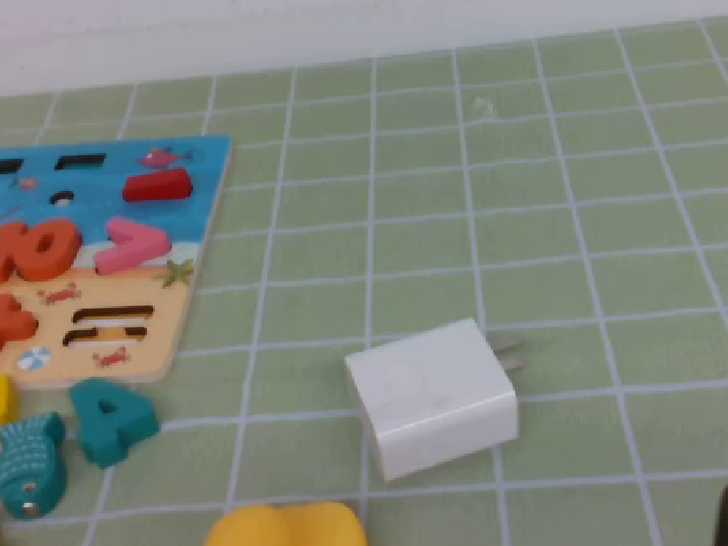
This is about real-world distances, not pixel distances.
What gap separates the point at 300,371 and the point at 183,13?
27.3 cm

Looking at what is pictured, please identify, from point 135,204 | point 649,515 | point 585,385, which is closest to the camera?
point 649,515

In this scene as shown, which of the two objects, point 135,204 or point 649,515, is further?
point 135,204

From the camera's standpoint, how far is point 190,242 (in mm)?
462

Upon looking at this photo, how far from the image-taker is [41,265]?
44.3 centimetres

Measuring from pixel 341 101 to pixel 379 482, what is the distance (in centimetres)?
27.0

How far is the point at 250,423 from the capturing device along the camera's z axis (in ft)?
1.232

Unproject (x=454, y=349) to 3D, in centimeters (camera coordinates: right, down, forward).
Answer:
(3.3, 2.9, 35.3)

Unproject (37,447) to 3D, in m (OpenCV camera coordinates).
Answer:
(-0.122, 0.066, 0.363)

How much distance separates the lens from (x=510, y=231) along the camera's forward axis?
44.7 centimetres

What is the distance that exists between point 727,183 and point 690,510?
0.191m

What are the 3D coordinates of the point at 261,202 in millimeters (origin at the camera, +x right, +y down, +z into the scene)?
(-52, -36, 485)

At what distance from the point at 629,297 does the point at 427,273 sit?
89mm

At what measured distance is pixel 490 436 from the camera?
343mm

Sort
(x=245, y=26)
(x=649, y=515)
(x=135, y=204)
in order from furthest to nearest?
1. (x=245, y=26)
2. (x=135, y=204)
3. (x=649, y=515)

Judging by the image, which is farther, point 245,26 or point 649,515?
point 245,26

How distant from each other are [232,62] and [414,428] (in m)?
0.334

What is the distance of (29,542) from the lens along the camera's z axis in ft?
1.132

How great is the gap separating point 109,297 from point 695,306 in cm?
25.6

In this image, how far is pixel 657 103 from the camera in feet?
1.680

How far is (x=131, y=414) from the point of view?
0.372 metres

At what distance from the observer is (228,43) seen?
1.909 feet

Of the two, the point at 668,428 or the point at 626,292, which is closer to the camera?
the point at 668,428
